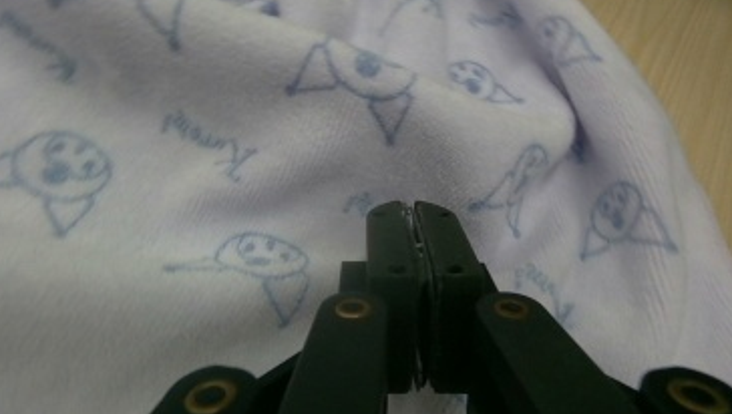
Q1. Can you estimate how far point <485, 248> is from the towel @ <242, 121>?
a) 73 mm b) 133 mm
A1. a

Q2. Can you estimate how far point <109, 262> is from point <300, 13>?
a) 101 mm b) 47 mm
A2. a

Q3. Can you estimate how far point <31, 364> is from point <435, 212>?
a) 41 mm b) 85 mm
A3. b

